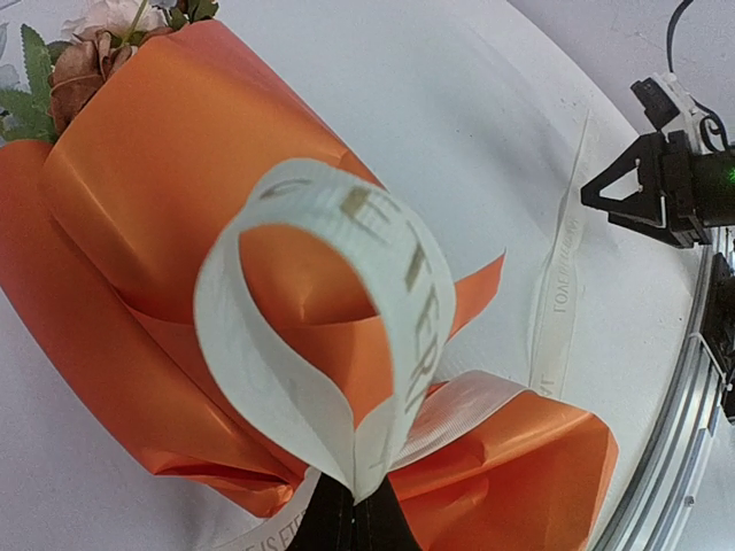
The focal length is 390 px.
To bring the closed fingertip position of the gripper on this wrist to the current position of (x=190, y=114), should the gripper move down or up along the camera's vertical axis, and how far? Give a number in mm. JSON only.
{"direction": "up", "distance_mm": 101}

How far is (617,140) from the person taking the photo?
0.428 m

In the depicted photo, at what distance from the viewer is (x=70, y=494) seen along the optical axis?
134mm

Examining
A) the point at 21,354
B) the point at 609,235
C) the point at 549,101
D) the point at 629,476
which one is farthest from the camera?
the point at 549,101

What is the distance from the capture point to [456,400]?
15.2cm

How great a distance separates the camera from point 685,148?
20.3 centimetres

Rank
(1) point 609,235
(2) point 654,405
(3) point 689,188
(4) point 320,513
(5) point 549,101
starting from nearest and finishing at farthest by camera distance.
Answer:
1. (4) point 320,513
2. (3) point 689,188
3. (2) point 654,405
4. (1) point 609,235
5. (5) point 549,101

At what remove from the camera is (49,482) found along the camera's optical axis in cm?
13.2

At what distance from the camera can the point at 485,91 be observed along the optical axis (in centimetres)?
35.4

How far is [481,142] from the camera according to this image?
0.317 m

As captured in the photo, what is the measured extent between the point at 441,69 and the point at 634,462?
1.317ft

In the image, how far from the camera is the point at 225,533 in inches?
6.02

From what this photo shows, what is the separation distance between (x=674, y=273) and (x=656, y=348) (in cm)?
12.8

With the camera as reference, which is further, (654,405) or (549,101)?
(549,101)

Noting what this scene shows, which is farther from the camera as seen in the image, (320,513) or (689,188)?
(689,188)

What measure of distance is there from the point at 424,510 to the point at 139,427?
13.2 centimetres

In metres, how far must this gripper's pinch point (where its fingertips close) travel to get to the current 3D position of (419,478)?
0.066

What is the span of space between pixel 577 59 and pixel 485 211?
441mm

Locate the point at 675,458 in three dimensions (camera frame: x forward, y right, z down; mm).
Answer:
(245, 291, 174)

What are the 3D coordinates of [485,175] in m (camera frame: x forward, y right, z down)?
(0.301, 0.104, -0.076)

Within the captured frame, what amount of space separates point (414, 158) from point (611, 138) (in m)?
0.338

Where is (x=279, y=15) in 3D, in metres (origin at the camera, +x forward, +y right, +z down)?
(0.310, -0.073, -0.238)

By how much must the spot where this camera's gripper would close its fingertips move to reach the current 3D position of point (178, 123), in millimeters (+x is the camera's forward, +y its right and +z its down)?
(16, -57, -98)

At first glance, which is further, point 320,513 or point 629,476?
point 629,476

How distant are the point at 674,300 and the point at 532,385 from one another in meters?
0.265

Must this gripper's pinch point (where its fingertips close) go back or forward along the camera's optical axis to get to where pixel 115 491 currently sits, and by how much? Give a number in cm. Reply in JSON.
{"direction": "forward", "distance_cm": 5.0}

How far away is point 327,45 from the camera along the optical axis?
0.309 metres
